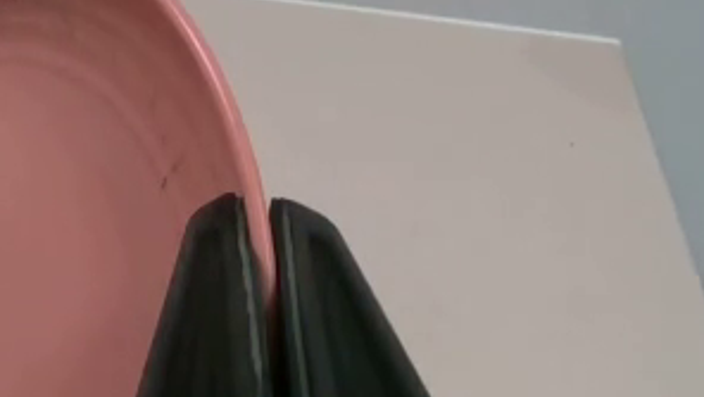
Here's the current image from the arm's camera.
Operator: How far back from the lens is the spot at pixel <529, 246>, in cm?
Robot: 50.8 cm
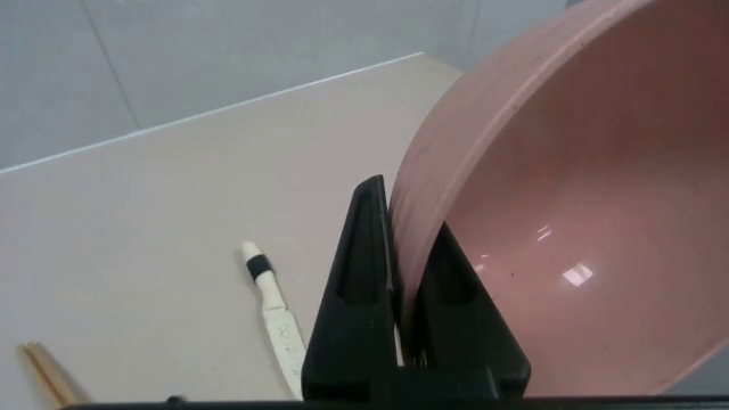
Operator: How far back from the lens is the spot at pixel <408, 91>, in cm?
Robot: 71.9 cm
